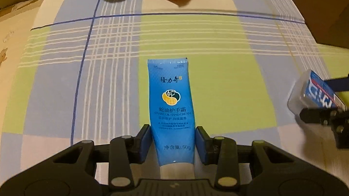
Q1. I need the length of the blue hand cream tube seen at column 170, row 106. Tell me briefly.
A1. About 3.6 inches.

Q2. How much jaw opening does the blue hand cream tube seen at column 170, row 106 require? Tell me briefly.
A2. Something like 1.5 inches.

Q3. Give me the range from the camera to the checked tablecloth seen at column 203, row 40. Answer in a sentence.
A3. I'd say 8.8 inches.

